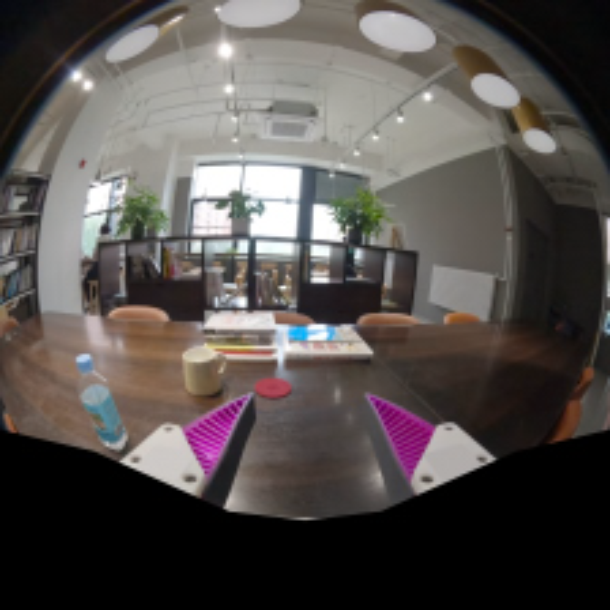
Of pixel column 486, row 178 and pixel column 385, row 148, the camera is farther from pixel column 385, row 148.
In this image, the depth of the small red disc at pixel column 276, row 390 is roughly 0.54 m.
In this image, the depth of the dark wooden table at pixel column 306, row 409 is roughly 0.47 m.
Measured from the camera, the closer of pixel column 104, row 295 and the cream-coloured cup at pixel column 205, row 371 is the cream-coloured cup at pixel column 205, row 371.
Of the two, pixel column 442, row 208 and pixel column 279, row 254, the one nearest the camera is pixel column 442, row 208.
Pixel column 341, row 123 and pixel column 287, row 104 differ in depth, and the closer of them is pixel column 287, row 104.
